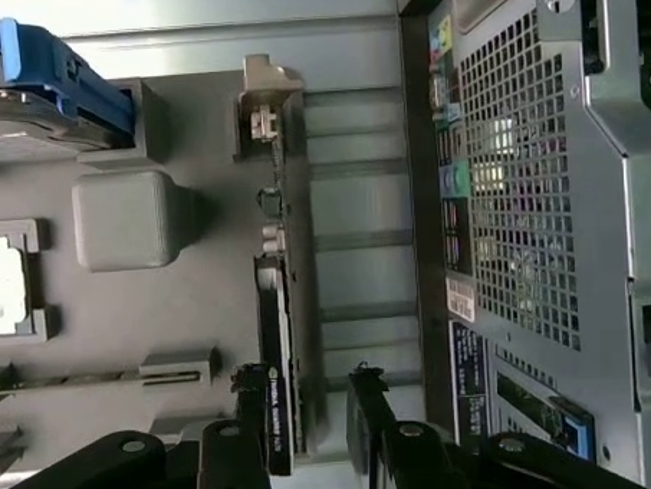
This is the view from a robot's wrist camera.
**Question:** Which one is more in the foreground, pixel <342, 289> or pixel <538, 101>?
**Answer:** Pixel <538, 101>, it seems.

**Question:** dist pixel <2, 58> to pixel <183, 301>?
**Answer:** Straight line: 18.2 cm.

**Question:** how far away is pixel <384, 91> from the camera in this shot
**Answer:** I'd say 31.0 cm.

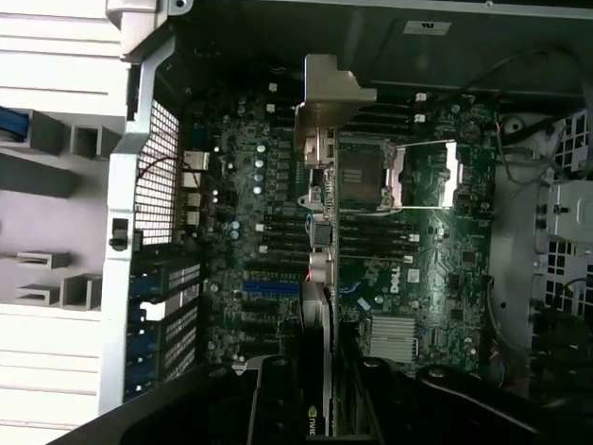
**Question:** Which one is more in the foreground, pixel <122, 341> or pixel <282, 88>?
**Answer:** Pixel <122, 341>, it seems.

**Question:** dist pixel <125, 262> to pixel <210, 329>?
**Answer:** Straight line: 17.1 cm.

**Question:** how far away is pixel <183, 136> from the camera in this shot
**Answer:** I'd say 34.9 cm.

